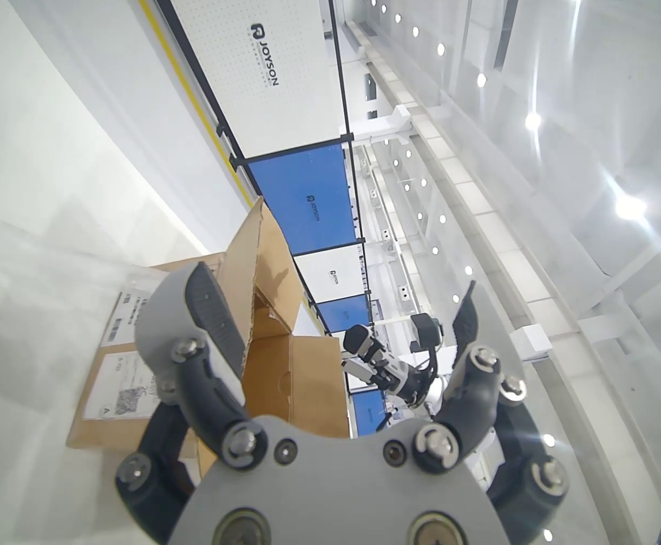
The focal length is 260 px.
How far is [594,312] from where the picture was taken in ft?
13.081

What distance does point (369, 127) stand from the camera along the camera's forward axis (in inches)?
264.91

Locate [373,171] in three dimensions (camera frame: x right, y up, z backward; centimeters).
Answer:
(128.9, 305.0, -768.7)

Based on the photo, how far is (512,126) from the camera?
454.0 centimetres

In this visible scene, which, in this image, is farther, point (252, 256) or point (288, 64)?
point (288, 64)

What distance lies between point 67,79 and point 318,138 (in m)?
1.734

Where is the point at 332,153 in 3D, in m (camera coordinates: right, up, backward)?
(0.016, 1.146, -2.472)

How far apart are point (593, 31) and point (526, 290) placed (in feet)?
12.987

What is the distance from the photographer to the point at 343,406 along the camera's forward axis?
0.543m

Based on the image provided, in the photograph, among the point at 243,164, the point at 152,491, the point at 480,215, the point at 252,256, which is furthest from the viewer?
the point at 480,215

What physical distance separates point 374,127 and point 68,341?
7.665 metres

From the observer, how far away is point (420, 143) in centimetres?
692.3

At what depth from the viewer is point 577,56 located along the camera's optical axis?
9.981ft

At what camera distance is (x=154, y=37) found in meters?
1.599

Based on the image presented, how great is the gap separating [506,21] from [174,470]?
256.88 inches

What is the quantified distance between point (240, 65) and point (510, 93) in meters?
5.009

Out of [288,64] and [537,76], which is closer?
[288,64]

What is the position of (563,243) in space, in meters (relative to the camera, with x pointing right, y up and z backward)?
(3.999, 0.490, -4.132)

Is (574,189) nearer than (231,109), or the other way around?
(231,109)

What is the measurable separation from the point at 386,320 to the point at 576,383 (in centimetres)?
384.2

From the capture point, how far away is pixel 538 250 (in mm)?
4650

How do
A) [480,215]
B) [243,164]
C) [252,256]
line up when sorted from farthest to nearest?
1. [480,215]
2. [243,164]
3. [252,256]

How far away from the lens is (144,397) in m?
0.280
